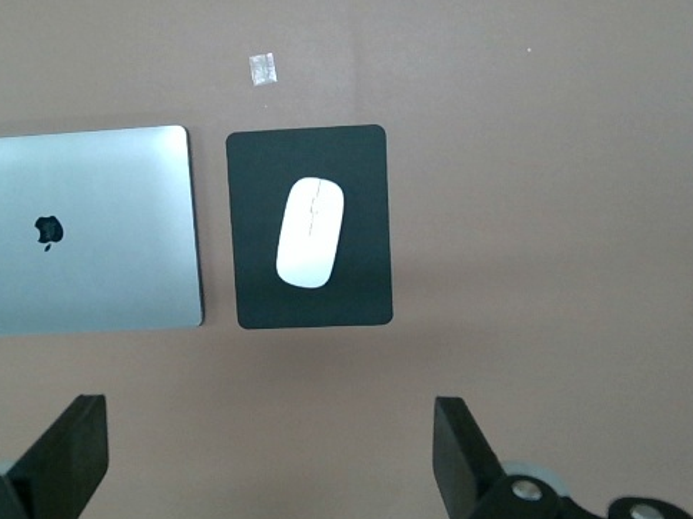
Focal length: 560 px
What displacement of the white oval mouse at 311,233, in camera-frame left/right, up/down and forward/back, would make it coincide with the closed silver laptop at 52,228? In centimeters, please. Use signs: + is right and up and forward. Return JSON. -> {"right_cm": -27, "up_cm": 0, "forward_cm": 2}
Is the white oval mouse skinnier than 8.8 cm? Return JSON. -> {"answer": true}
